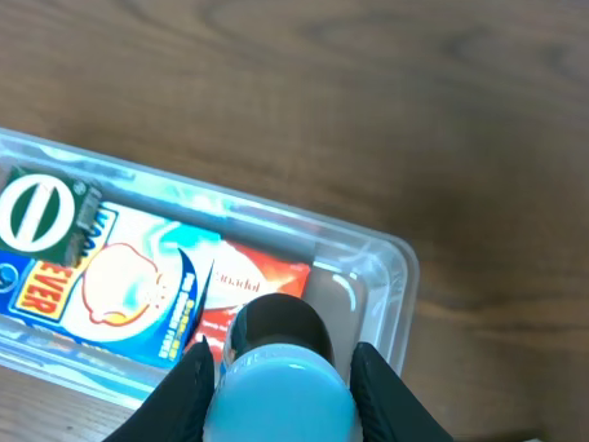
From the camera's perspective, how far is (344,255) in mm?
324

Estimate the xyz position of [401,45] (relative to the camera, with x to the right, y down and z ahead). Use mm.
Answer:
(101, -167, 401)

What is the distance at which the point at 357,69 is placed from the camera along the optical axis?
15.51 inches

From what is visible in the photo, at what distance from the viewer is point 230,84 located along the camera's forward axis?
389 millimetres

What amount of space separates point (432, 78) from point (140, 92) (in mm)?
272

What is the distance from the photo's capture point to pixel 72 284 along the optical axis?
307mm

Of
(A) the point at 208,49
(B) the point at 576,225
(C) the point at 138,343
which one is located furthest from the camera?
(A) the point at 208,49

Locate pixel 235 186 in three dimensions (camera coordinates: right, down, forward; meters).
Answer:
(-0.051, -0.030, 0.362)

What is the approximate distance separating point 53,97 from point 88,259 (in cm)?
17.7

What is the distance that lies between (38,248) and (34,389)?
0.385ft

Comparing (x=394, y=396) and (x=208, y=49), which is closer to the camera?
(x=394, y=396)

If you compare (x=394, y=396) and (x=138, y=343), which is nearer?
(x=394, y=396)

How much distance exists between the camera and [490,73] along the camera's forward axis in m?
0.394

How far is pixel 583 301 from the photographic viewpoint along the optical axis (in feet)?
1.113

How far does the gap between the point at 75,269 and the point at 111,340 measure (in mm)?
60

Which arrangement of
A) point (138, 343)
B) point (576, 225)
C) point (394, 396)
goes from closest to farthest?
point (394, 396) < point (138, 343) < point (576, 225)

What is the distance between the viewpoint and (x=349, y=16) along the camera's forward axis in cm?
40.9

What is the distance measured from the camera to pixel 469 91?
38.9cm

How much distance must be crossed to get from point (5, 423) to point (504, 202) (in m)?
0.437

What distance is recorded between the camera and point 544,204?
0.361 metres

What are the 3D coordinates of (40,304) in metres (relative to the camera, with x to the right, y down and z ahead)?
(-0.188, 0.062, 0.303)

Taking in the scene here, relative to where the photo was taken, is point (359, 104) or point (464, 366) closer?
point (464, 366)

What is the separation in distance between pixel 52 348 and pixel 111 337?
0.048 m
